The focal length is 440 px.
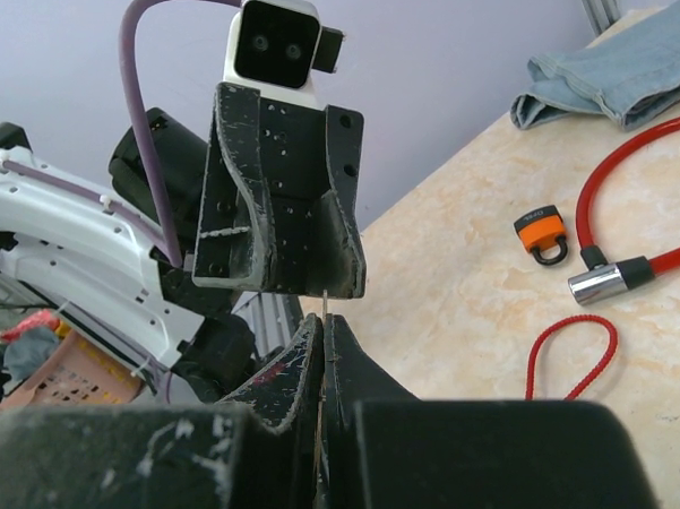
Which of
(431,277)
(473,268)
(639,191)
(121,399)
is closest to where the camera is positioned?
(639,191)

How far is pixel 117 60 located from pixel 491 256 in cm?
58.1

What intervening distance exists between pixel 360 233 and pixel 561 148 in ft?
1.071

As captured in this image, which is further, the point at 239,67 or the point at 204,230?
the point at 239,67

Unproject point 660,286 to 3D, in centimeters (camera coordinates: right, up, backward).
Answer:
(25.5, -2.6, -34.9)

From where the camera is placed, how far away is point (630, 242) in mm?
396

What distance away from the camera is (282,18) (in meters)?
0.228

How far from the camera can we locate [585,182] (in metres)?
0.489

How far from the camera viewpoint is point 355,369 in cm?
9.4

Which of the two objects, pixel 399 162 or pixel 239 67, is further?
pixel 399 162

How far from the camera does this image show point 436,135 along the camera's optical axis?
78.4cm

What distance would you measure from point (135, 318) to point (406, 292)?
31.2cm

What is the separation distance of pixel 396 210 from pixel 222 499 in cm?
70.9

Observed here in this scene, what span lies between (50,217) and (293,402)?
38.1 cm

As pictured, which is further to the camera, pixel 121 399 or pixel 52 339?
pixel 121 399

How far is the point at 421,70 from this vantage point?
735 mm

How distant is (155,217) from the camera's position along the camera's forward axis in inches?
13.26

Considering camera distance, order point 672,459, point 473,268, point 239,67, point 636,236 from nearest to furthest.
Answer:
point 239,67 < point 672,459 < point 636,236 < point 473,268

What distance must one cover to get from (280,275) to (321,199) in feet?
0.138

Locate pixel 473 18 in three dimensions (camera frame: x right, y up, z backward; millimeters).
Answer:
(217, 383, -720)

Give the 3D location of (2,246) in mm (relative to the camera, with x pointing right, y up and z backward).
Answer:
(-317, 8, -412)

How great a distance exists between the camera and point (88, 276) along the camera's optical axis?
437mm

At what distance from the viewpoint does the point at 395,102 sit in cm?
74.6
